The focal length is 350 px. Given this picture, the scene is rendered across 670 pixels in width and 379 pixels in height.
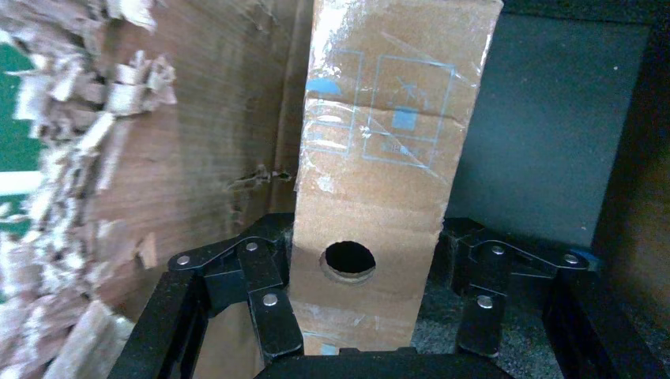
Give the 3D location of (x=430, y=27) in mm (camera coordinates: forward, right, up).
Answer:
(105, 29, 51)

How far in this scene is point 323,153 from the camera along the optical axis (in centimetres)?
12.0

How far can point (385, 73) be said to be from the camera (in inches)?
4.33

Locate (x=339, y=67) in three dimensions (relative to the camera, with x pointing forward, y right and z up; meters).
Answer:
(0.111, 0.001, 0.041)

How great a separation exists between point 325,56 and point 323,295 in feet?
0.291

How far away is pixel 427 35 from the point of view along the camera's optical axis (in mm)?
106

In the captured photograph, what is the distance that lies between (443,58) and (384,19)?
22 mm

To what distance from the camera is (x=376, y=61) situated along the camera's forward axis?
10.9 cm

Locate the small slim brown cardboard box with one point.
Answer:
(388,170)

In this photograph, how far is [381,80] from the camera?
111mm

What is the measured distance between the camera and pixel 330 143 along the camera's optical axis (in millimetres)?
118

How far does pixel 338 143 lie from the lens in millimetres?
118

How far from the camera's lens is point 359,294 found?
0.444ft

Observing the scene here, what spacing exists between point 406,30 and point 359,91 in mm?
23
